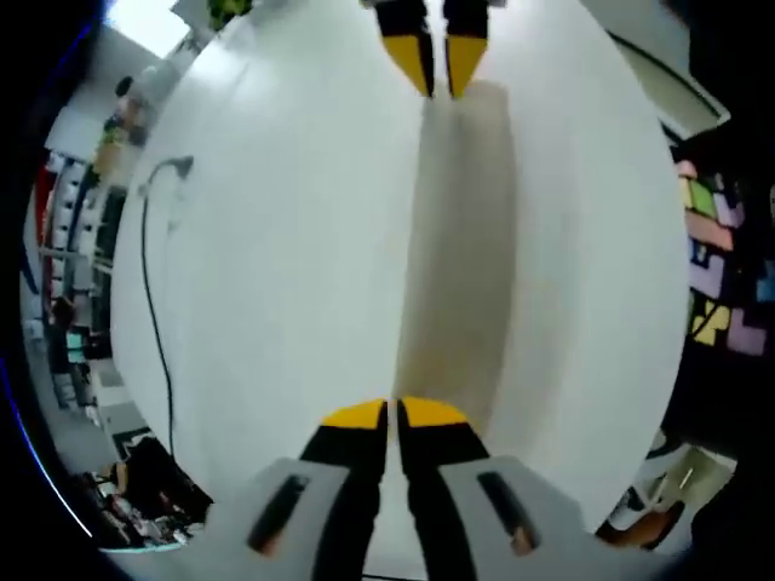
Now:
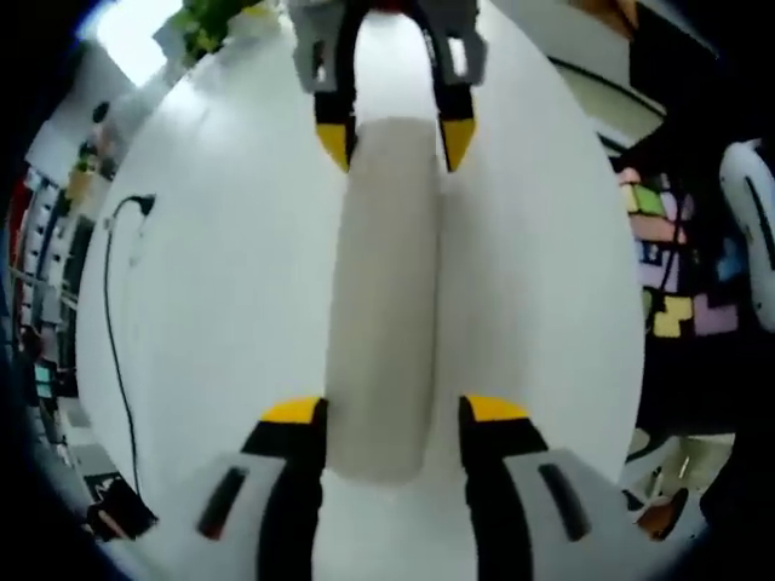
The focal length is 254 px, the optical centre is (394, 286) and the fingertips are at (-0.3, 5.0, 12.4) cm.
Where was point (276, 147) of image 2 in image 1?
[323, 102]
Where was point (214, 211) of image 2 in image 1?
[259, 170]
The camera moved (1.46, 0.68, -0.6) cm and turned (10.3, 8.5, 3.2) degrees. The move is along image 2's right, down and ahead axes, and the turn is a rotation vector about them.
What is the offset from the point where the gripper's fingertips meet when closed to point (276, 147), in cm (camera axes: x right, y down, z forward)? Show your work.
Match in image 1: (323, 102)
Lens distortion: too large to triangulate
Estimated depth ≈ 20.8 cm
Right of the camera ≈ -12.0 cm
Down from the camera ≈ -14.2 cm
From the fingertips = (right, down, depth) - fingertips = (-12.0, -14.2, 20.8) - (-0.3, 5.0, 12.4) = (-11.7, -19.2, 8.4) cm
If I closed now, would that point be between the fingertips? no
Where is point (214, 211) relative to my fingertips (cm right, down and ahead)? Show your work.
Match in image 1: (259, 170)
Lens distortion: too large to triangulate
Estimated depth ≈ 20.2 cm
Right of the camera ≈ -18.3 cm
Down from the camera ≈ -7.7 cm
From the fingertips = (right, down, depth) - fingertips = (-18.3, -7.7, 20.2) - (-0.3, 5.0, 12.4) = (-18.0, -12.7, 7.8) cm
If I closed now, would that point be between the fingertips? no
